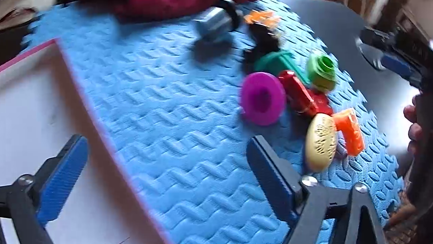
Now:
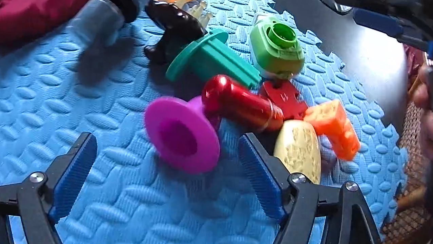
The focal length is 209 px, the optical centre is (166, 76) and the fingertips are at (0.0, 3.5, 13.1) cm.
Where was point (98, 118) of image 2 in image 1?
[206, 82]
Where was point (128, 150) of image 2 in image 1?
[223, 105]
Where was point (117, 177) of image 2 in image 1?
[213, 119]
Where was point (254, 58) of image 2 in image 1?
[306, 76]
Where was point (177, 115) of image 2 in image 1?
[265, 84]
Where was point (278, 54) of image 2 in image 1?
[321, 73]
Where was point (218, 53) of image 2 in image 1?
[287, 62]
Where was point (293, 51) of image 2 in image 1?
[330, 74]
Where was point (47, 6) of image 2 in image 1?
[171, 1]
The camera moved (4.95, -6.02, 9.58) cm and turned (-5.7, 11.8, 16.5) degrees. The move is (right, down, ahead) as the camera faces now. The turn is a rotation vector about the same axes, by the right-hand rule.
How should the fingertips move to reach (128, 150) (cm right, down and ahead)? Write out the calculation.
In image 1: (223, 105)
Lens distortion: small
Corrected for the turn = (223, 105) rotated by (5.7, -11.8, -16.5) degrees = (182, 73)
Parallax in y = 73 - 150 = -77 px
Pixels from centre = 73 - 76 = -3 px
Depth = (focal length * move down - pixels from centre * move ahead) / parallax = (209 * (-6.02) - (-3) * 9.58) / (-77) = (-1258.18 - (-28.74)) / (-77) = -1229.44 / (-77) = 16.0 cm
Right of the camera ≈ -3.1 cm
Down from the camera ≈ 6.0 cm
Offset = (right, down, depth) - fingertips = (-3.1, 6.0, 16.0) - (0.0, 3.5, 13.1) = (-3.1, 2.5, 2.9) cm
Between the fingers? no
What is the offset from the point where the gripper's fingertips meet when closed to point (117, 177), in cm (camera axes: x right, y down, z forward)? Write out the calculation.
In image 1: (213, 119)
Lens distortion: too large to triangulate
Depth ≈ 13.7 cm
Right of the camera ≈ -3.6 cm
Down from the camera ≈ 7.4 cm
Offset = (right, down, depth) - fingertips = (-3.6, 7.4, 13.7) - (0.0, 3.5, 13.1) = (-3.6, 3.9, 0.6) cm
Between the fingers? no
